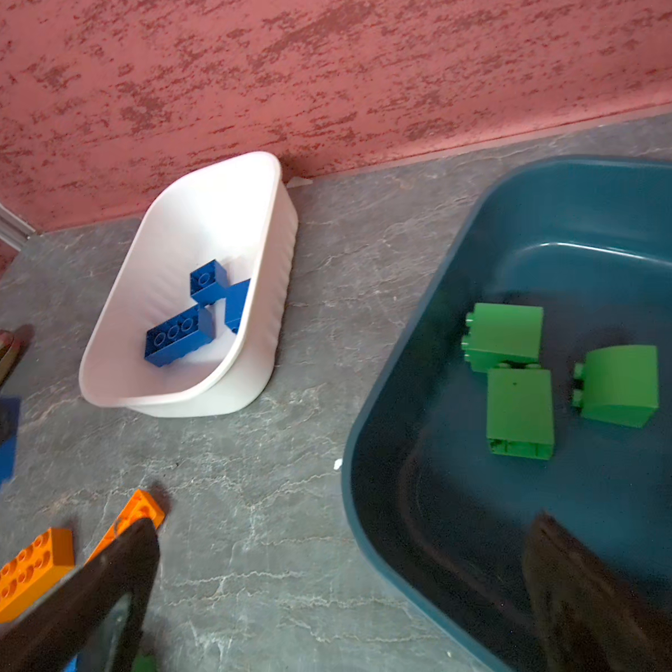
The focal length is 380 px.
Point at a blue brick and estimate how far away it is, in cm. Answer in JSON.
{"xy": [187, 332], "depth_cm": 35.0}
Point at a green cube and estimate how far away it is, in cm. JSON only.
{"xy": [519, 388], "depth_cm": 20.7}
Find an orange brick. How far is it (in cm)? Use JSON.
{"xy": [30, 575], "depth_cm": 29.1}
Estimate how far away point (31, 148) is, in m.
0.520
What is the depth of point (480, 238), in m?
0.247
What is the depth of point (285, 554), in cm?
24.6
